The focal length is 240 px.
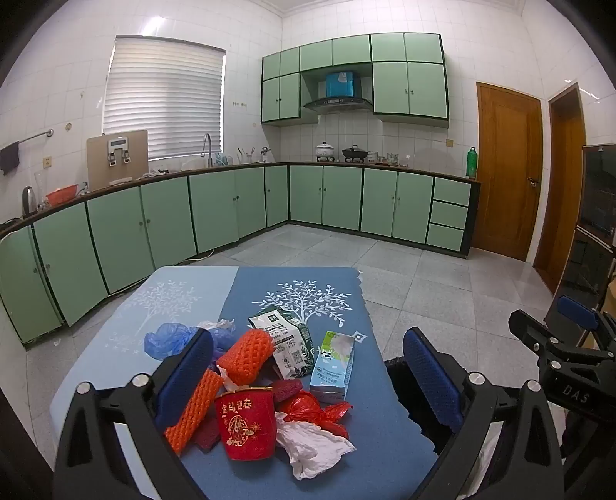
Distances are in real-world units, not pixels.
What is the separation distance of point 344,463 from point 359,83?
3.182m

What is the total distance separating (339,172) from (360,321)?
220.9cm

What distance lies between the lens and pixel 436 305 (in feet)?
4.323

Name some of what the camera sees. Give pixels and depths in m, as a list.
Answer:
- blue table (246, 292): 0.538 m

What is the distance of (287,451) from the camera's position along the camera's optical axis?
0.601ft

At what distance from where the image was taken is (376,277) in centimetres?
167.1

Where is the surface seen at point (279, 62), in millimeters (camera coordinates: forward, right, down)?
(2214, -372, -2580)

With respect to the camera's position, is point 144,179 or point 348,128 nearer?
point 144,179

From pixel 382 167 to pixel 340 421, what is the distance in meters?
2.288

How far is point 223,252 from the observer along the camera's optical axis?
6.876 ft

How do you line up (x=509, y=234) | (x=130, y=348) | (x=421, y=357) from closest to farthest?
(x=421, y=357) → (x=130, y=348) → (x=509, y=234)

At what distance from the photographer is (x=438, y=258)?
1974mm

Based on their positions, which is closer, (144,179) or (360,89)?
(144,179)

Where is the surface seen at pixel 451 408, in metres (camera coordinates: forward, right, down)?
(0.061, 0.052, 0.053)

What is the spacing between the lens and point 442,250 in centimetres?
206.7

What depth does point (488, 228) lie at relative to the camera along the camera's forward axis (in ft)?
6.917

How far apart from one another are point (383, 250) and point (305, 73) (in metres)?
2.308

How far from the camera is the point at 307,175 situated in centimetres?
257.4
